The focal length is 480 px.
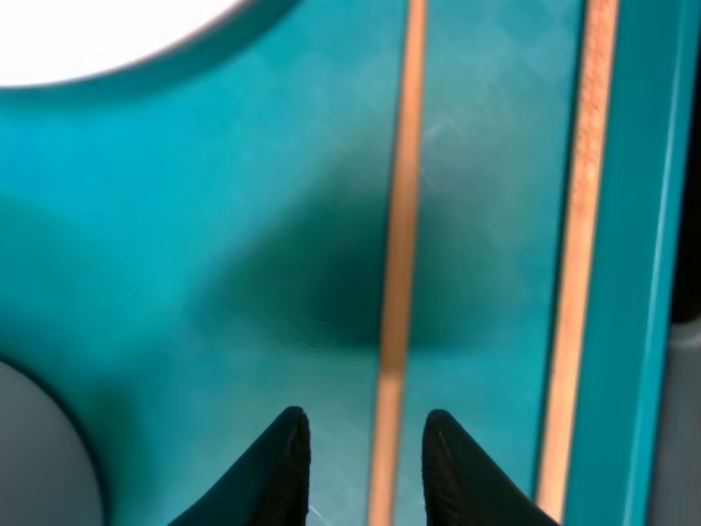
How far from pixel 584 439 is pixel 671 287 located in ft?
0.150

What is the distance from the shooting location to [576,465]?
4.96 inches

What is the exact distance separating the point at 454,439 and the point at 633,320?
67 mm

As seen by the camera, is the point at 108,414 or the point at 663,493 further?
the point at 108,414

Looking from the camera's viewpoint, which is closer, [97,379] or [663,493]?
[663,493]

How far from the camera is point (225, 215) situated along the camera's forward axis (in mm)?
131

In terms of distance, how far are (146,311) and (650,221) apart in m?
0.135

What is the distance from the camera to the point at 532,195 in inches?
4.88

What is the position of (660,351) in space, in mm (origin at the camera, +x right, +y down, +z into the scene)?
(76, 21, 112)

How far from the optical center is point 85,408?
0.456 feet

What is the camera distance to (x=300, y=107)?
0.417ft

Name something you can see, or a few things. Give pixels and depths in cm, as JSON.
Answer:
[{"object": "teal tray", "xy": [194, 219], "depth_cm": 13.2}]

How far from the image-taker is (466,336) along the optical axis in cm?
12.9

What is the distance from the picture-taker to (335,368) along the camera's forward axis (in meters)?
0.132

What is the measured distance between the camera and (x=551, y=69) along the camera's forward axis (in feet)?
0.397

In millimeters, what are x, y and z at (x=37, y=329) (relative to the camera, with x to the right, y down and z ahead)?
(-91, 19, 139)

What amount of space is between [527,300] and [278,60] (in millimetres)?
93
